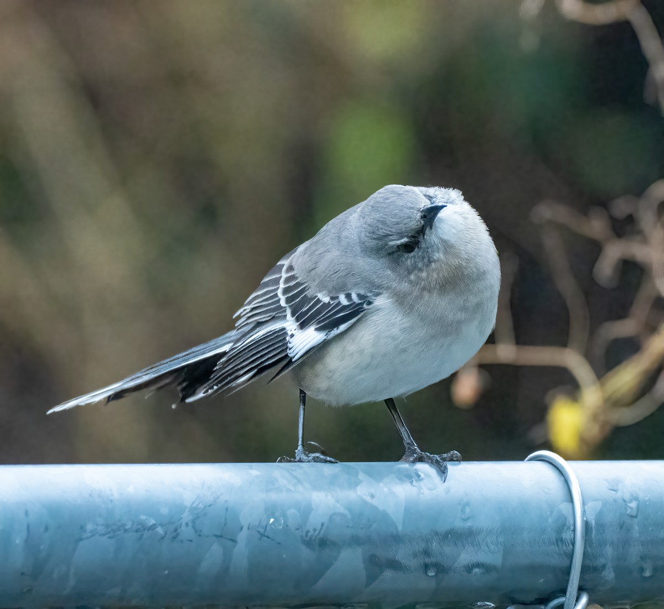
What's the camera depth reading for the point at <434, 241>? Reply in plain English. -> Close to 52.5 cm.
Compare the northern mockingbird at <354, 311> with the point at <120, 486>: which one is closer to the camera? Reply in plain English. -> The point at <120, 486> is closer.
The point at <61, 508> is how far from the camera? Reply in plain English. -> About 35.0 cm.
